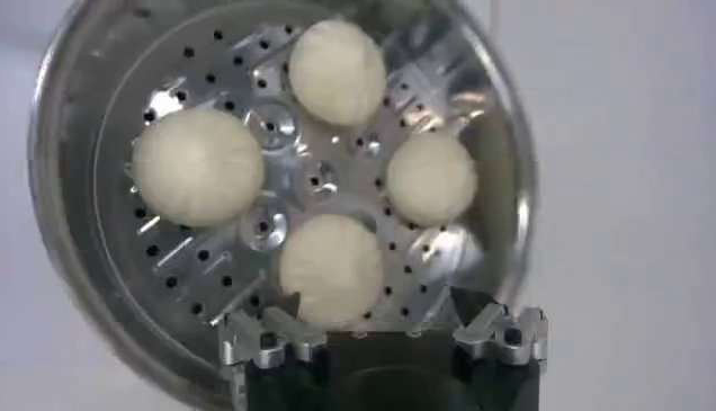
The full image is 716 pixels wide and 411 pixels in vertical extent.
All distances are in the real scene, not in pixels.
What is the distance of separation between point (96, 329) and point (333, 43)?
0.703 ft

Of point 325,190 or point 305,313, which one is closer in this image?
point 305,313

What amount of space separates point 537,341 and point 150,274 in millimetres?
214

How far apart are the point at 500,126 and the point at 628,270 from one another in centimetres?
39.3

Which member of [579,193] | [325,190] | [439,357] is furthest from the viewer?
[579,193]

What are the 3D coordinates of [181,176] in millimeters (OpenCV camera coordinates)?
(-97, -16, 201)

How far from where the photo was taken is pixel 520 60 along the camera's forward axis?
51.3 cm

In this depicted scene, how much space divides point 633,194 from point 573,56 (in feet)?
0.702

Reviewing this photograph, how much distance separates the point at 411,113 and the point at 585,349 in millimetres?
392

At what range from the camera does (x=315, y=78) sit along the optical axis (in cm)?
25.7

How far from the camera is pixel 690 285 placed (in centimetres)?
54.3

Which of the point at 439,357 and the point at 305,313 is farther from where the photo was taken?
the point at 305,313

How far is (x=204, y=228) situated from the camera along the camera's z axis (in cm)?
24.3

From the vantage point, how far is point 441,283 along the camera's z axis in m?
0.301

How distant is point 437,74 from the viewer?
0.302m

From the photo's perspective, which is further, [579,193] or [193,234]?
[579,193]

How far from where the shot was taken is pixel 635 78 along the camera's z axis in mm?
548

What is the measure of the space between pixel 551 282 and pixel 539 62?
29.2cm

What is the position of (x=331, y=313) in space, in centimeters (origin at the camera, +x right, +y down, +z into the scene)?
(-1.7, 6.9, 23.4)

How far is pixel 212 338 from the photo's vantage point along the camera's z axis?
234 millimetres

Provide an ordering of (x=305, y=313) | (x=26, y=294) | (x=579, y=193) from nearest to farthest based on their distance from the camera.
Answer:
(x=305, y=313) < (x=26, y=294) < (x=579, y=193)

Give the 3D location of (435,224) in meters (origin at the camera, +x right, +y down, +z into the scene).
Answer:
(0.061, 0.015, 0.290)

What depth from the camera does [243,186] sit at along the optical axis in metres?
0.216
